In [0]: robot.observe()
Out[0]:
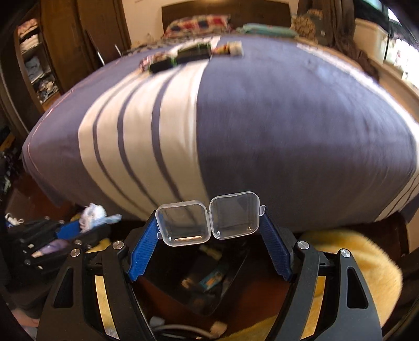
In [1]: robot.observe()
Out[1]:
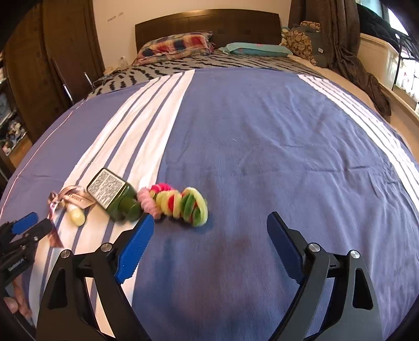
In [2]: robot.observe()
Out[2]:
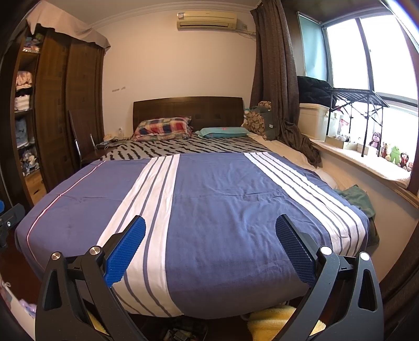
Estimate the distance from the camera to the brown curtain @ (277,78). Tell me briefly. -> Roughly 131.1 centimetres.
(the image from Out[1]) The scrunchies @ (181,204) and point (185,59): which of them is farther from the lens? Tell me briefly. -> Point (185,59) is deeper.
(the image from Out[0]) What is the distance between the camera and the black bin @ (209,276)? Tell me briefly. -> Somewhere near 43.8 centimetres.
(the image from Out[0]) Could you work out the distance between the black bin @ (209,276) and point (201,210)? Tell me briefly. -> Roughly 44.7 centimetres in a straight line.
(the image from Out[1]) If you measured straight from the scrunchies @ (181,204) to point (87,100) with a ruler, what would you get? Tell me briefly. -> I'd say 83.9 centimetres.
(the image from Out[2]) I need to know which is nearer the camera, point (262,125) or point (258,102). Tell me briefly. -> Point (262,125) is nearer.
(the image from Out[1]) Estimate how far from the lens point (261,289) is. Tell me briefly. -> Around 9.2 centimetres.
